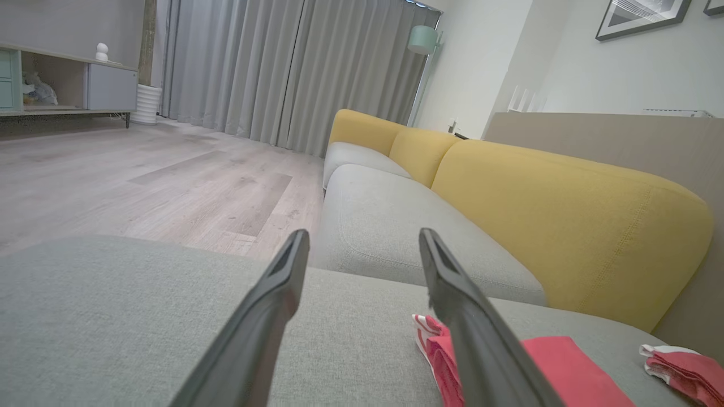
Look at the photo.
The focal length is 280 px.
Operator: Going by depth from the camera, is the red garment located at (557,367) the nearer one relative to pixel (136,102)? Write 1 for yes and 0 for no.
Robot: 1
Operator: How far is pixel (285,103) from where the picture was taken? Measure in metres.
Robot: around 3.30 m
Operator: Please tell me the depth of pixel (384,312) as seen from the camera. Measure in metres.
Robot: around 0.33 m
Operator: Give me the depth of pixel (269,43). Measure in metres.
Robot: around 3.07 m
